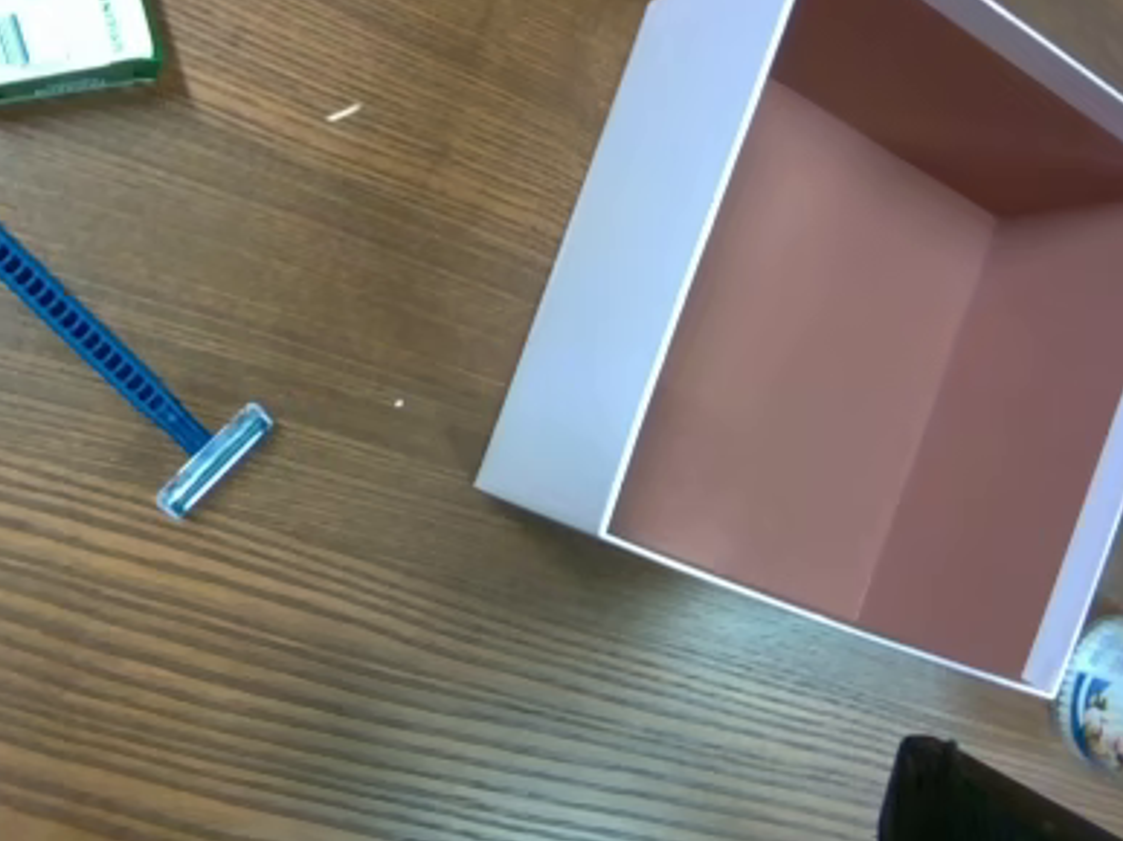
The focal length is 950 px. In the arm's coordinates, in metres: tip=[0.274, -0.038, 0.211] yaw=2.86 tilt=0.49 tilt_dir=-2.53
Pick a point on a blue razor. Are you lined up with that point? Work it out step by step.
Blue razor: pixel (219, 450)
Spot straight below the gripper: (217, 495)
Gap right in the picture ≈ -0.001 m
Gap up in the picture ≈ 0.016 m
Picture right, in the arm's axes = (cos(yaw), sin(yaw)) = (cos(2.86), sin(2.86)) = (-0.961, 0.278)
Picture up, in the arm's axes = (-sin(yaw), cos(yaw)) = (-0.278, -0.961)
Move = gap right × picture right + gap up × picture up = -0.001 × (-0.961, 0.278) + 0.016 × (-0.278, -0.961) = (-0.003, -0.016) m
Goal = tip + move = (0.274, -0.038) + (-0.003, -0.016) = (0.271, -0.054) m
Distance to move = √((-0.003)² + (-0.016)²) = 0.016 m
Lined up (within 0.02 m)? 0.016 < 0.02, so yes
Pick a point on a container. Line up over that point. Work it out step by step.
Container: pixel (895, 230)
Spot straight below the gripper: (217, 495)
Gap right in the picture ≈ 0.273 m
Gap up in the picture ≈ 0.101 m
Picture right, in the arm's axes = (cos(yaw), sin(yaw)) = (cos(2.86), sin(2.86)) = (-0.961, 0.278)
Picture up, in the arm's axes = (-sin(yaw), cos(yaw)) = (-0.278, -0.961)
Move = gap right × picture right + gap up × picture up = 0.273 × (-0.961, 0.278) + 0.101 × (-0.278, -0.961) = (-0.290, -0.021) m
Goal = tip + move = (0.274, -0.038) + (-0.290, -0.021) = (-0.016, -0.059) m
Distance to move = √((-0.290)² + (-0.021)²) = 0.291 m
Lined up before moving (within 0.02 m)? 0.291 ≥ 0.02, so no
